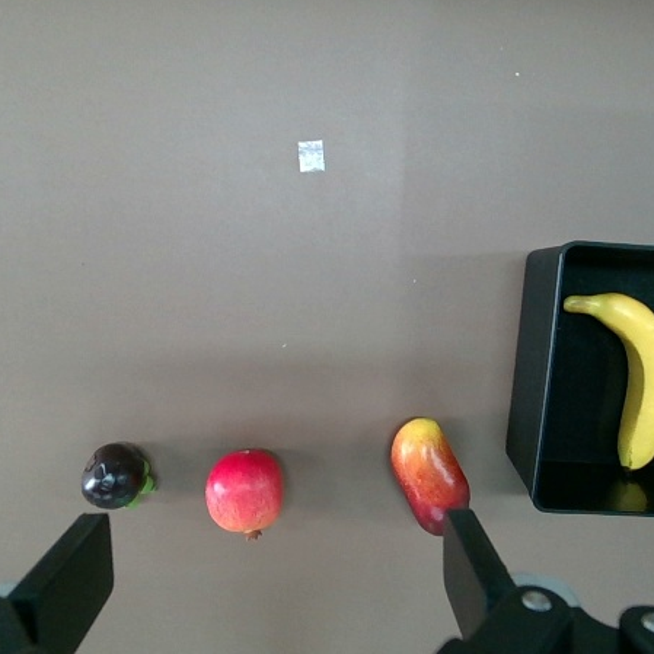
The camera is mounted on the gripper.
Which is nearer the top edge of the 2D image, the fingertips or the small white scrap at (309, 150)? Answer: the small white scrap at (309, 150)
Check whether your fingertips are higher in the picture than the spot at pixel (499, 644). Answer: yes
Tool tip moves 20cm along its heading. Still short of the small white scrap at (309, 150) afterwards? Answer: yes
